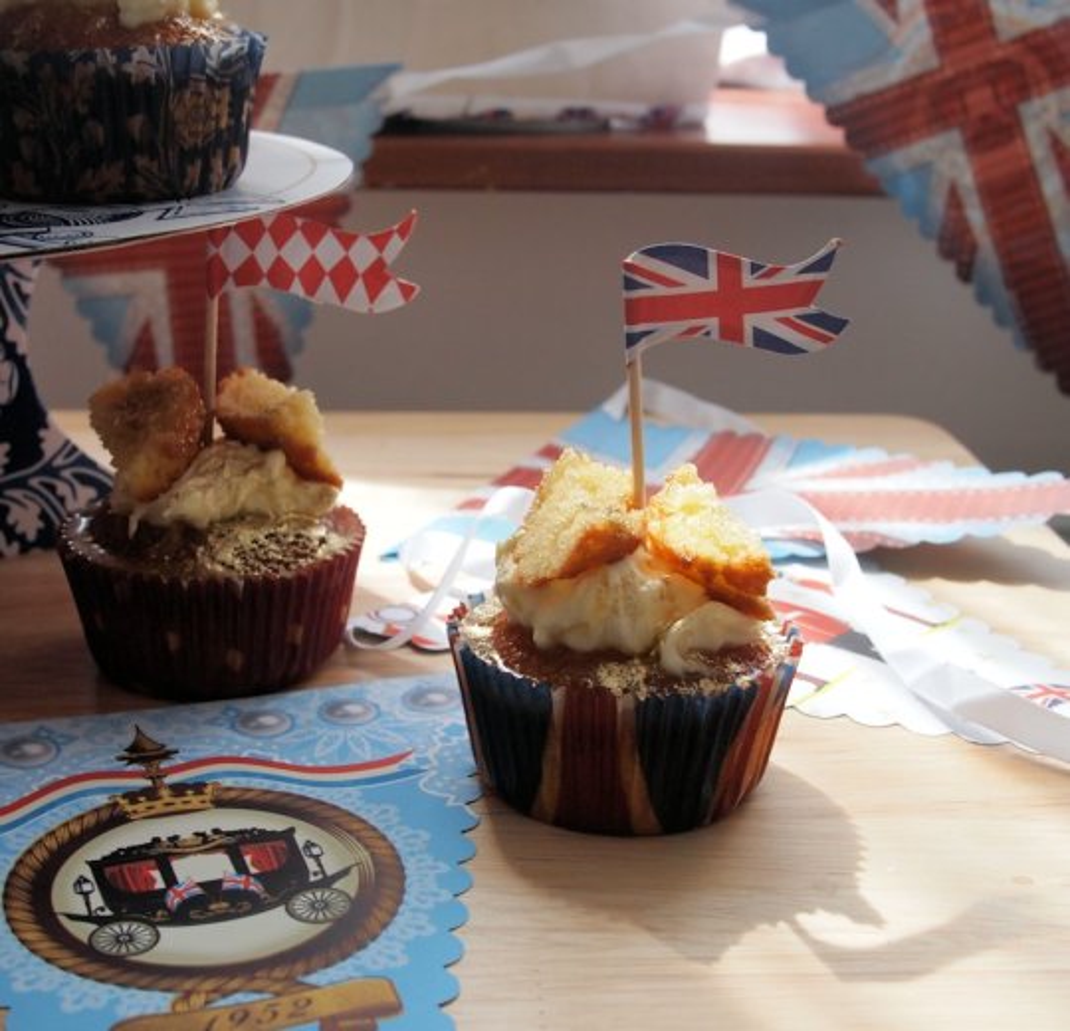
The span of the cupcake at [625, 657] from edge to edge is 7.1 centimeters.
Measured from the camera, the striped cupcake liner at [621, 746] is 53.1 centimeters away.
